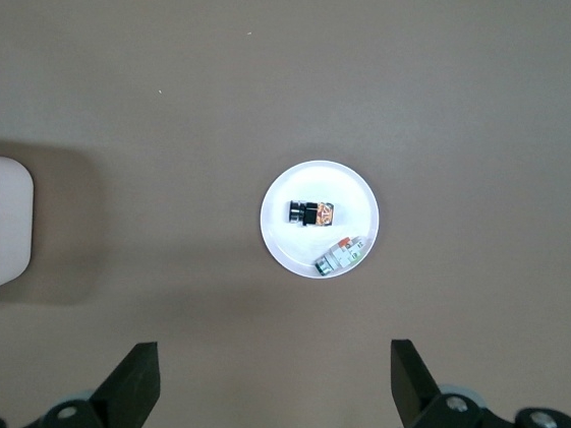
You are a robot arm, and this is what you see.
Question: Say the depth of the switch at <310, 214>. Use centimeters. Tell me briefly.
Answer: Approximately 60.2 centimeters.

Question: Length of the straight line joining the white plate at <288, 243> and the switch at <310, 214> in centimeters? Tell me briefly.
Answer: It's about 6.5 centimeters.

Question: What's the distance to the white plate at <288, 243> from the camera position in centimeters? Tell me briefly.
Answer: That's 63.2 centimeters.

Question: Checking: how far is the surface at <382, 236> from my camera right now in centimeters? Tell me briefly.
Answer: Roughly 62.8 centimeters.

Question: Is the surface at <555, 420> farther from the camera than the surface at <453, 338>, or is it the other way around? Tell me briefly.
Answer: That's the surface at <453, 338>.

